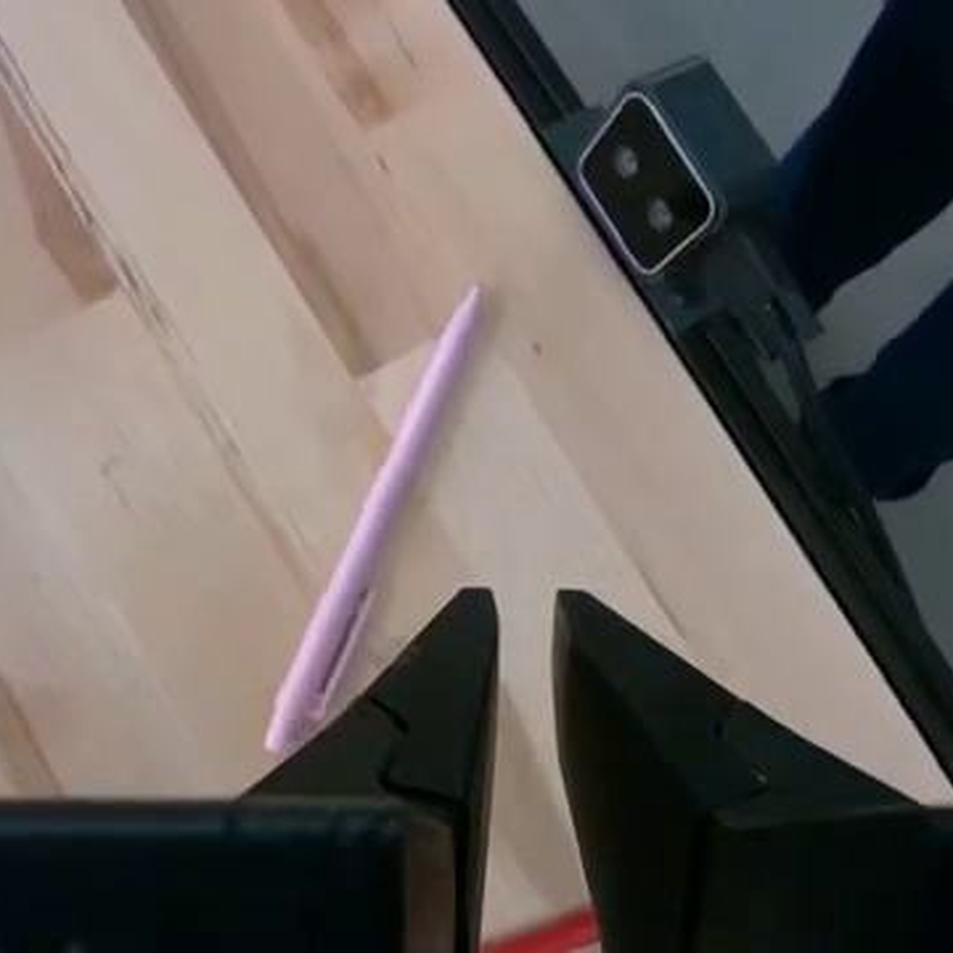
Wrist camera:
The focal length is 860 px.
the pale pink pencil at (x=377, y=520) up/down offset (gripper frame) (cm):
3.9 down
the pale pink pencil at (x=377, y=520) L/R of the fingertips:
left
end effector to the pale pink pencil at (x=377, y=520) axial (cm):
13.2
